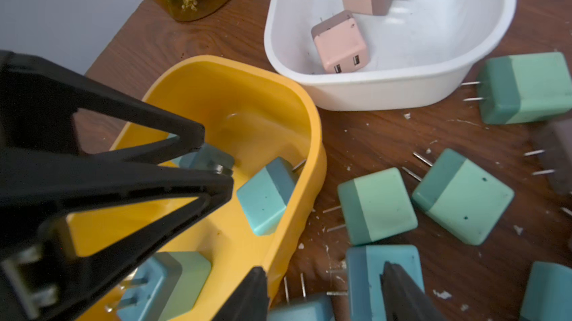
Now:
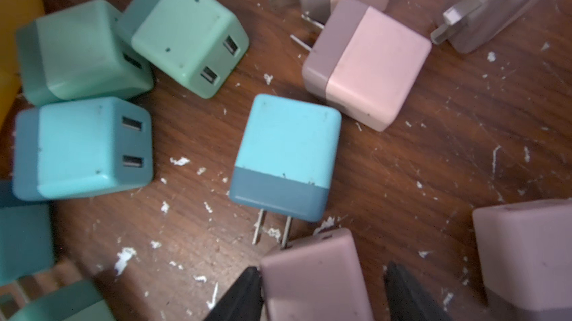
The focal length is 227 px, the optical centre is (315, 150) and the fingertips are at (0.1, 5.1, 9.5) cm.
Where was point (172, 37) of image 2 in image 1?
[467, 208]
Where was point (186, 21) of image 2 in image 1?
[477, 196]
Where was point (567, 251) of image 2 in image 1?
out of view
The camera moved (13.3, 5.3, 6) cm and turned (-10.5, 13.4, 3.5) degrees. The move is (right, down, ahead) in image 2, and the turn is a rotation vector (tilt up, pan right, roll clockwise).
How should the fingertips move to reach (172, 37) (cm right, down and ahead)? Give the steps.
Match in image 1: (467, 208)
Lens distortion: small
Corrected for the turn = (467, 208) rotated by (10.5, -13.4, -3.5) degrees = (398, 154)
Parallax in x = 398 − 172 = 226 px
Pixels from centre = 398 − 315 = 83 px
Depth = (focal length × move right − pixels from centre × move ahead) ÷ parallax = (227 × 13.3 − 83 × 6) ÷ 226 = (3019.1 − 498) ÷ 226 = 2521.1 ÷ 226 = 11.2 cm
Right of the camera ≈ -7.2 cm
Down from the camera ≈ -5.3 cm
From the fingertips = (right, down, depth) − fingertips = (-7.2, -5.3, 11.2) − (0.1, 5.1, 9.5) = (-7.3, -10.4, 1.7) cm
Between the fingers? no
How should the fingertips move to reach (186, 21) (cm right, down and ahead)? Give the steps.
Match in image 1: (477, 196)
Lens distortion: small
Corrected for the turn = (477, 196) rotated by (10.5, -13.4, -3.5) degrees = (406, 144)
Parallax in x = 406 − 186 = 220 px
Pixels from centre = 406 − 315 = 91 px
Depth = (focal length × move right − pixels from centre × move ahead) ÷ parallax = (227 × 13.3 − 91 × 6) ÷ 220 = (3019.1 − 546) ÷ 220 = 2473.1 ÷ 220 = 11.2 cm
Right of the camera ≈ -6.5 cm
Down from the camera ≈ -6.0 cm
From the fingertips = (right, down, depth) − fingertips = (-6.5, -6.0, 11.2) − (0.1, 5.1, 9.5) = (-6.6, -11.1, 1.7) cm
Between the fingers? no
